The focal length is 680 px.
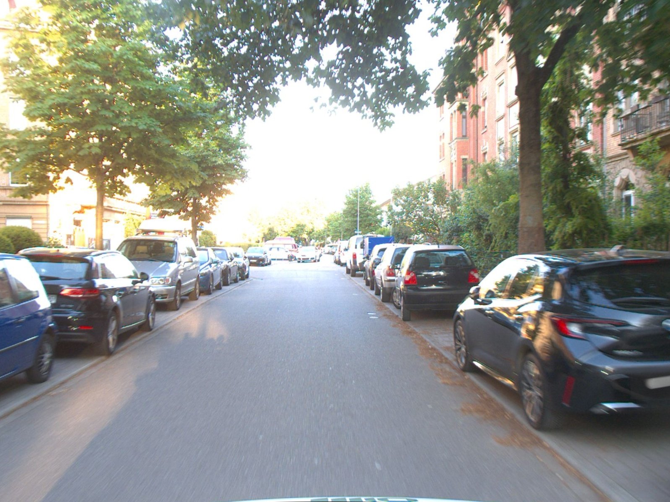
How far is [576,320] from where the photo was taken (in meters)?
5.42

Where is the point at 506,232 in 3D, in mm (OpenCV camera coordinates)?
(5741, -580, 22630)

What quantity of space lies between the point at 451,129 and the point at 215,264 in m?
33.9

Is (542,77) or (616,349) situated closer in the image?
(616,349)

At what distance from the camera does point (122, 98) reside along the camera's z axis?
19.2 metres

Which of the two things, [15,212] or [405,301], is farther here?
[15,212]

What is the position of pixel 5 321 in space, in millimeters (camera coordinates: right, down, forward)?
(-3240, 655, 6615)

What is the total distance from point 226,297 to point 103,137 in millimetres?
5681

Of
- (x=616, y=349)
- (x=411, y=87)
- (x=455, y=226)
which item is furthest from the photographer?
(x=455, y=226)

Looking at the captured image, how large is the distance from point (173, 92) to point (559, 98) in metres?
8.75

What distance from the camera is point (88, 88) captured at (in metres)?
14.9

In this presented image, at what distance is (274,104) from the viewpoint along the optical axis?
45.3 feet

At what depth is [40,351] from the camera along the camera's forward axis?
7.53 m

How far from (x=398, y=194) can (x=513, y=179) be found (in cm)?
1612

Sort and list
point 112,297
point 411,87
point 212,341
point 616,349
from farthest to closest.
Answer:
point 411,87, point 212,341, point 112,297, point 616,349

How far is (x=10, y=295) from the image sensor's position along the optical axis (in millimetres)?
7154

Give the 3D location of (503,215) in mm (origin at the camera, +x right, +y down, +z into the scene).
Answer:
(4924, -1000, 19810)

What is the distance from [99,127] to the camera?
15419 mm

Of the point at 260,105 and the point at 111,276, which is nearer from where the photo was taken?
the point at 111,276

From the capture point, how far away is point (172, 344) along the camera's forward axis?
10765 millimetres

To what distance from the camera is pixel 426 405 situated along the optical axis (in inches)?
262

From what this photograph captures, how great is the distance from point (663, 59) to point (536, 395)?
363 centimetres

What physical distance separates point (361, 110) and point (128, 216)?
44.9 meters
